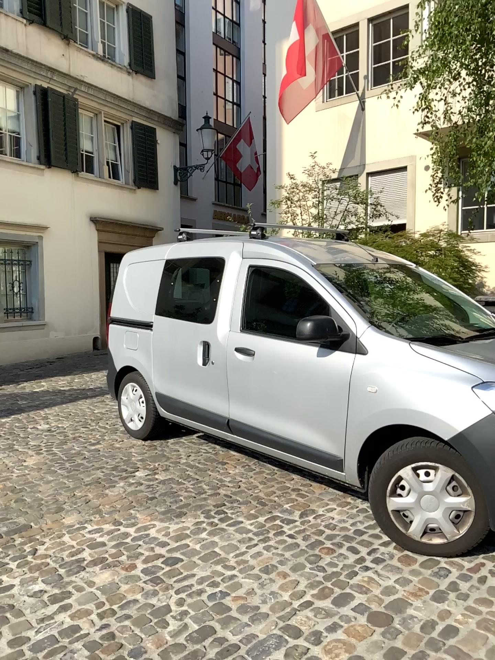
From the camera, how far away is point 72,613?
7.77 feet

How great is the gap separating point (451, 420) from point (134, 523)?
6.13 feet

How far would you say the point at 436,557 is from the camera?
9.09 ft

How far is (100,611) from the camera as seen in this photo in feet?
7.82

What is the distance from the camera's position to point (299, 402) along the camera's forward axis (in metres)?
3.35

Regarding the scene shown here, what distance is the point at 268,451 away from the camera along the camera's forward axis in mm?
4055

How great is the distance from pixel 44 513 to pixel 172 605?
130 cm

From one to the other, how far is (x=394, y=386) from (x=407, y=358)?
0.55 feet

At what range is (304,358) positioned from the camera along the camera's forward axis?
3.31 metres

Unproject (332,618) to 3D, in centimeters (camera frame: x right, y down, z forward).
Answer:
(35, 121, 229)

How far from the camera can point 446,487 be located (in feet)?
8.97

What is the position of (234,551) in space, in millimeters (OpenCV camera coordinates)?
(-73, 1165, 2854)

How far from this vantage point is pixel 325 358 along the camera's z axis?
3199 millimetres

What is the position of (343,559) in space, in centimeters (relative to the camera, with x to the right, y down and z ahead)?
(47, 116, 275)

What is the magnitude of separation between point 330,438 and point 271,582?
35.9 inches

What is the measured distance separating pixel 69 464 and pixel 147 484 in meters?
0.79

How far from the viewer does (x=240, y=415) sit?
12.4 feet

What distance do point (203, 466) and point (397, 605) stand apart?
2.00 m
